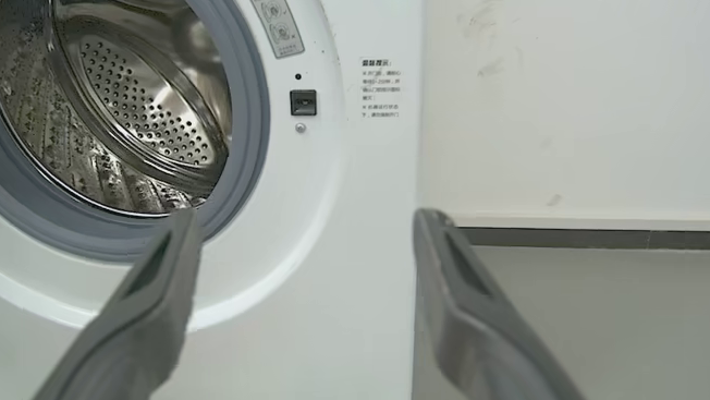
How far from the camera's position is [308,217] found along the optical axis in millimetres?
502

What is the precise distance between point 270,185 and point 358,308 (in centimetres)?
14.8

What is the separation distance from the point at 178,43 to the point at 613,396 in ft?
2.745

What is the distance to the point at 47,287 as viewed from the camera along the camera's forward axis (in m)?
0.567

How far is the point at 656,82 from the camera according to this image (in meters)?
1.011

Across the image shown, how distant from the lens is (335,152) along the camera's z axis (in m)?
0.467

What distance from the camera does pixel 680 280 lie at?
105.5 cm

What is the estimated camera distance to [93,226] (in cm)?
55.7

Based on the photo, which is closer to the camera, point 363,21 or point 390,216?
point 363,21

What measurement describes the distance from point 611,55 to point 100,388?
1082 millimetres

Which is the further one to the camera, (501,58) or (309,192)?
(501,58)

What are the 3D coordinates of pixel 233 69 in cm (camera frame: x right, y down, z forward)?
(-10.4, -11.2, 44.6)

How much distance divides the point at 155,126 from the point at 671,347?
2.962ft

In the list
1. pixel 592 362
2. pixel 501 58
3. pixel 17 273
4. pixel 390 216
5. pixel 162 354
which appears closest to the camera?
pixel 162 354

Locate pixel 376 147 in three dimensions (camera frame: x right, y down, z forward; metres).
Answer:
(0.016, -0.044, 0.451)

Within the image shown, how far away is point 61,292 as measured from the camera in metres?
0.568

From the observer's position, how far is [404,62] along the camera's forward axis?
0.418m

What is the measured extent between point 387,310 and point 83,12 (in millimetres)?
663

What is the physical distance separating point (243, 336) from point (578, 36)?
79.1cm

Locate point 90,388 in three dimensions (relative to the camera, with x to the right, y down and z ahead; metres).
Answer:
(-0.036, 0.026, 0.070)

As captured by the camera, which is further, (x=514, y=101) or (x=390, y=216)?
(x=514, y=101)

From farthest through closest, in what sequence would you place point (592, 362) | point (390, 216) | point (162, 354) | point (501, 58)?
point (501, 58) > point (592, 362) > point (390, 216) > point (162, 354)

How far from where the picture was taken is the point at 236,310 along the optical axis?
0.542 m
